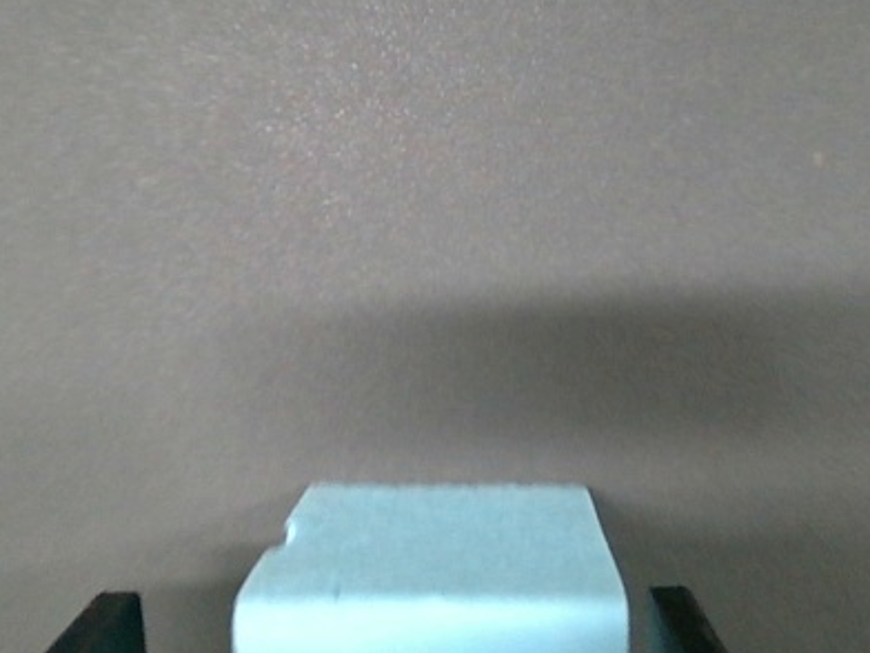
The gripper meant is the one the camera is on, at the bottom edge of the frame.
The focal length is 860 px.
Operator: What horizontal-and-vertical displacement aligns the gripper with the blue block?
Robot: right: 0.8 cm, up: 2.2 cm
Operator: Could you estimate how far the blue block is from the camera?
Robot: 12.1 cm
